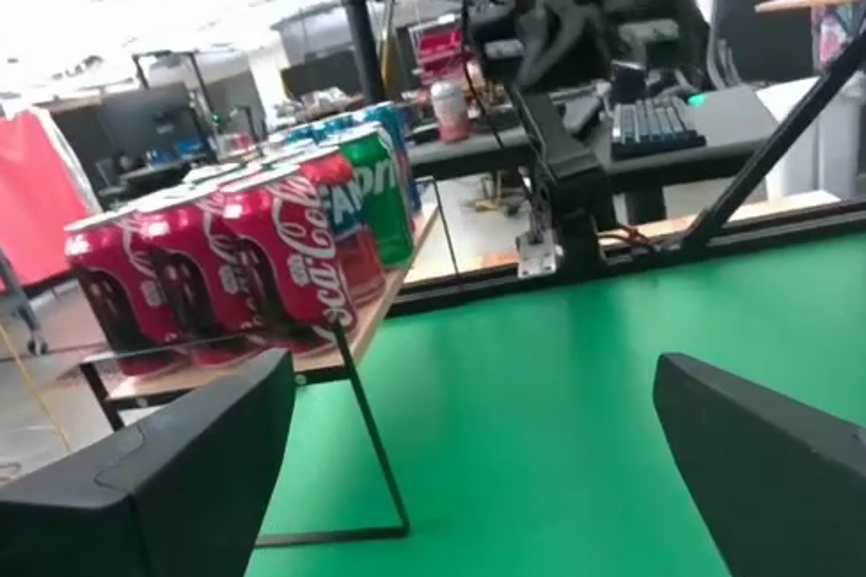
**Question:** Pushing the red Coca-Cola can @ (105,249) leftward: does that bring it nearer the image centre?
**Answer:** No.

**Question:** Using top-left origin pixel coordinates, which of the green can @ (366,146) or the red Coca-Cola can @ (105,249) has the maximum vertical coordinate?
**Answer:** The red Coca-Cola can.

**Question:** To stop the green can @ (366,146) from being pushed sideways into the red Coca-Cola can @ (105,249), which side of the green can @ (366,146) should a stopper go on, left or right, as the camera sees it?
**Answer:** Left.

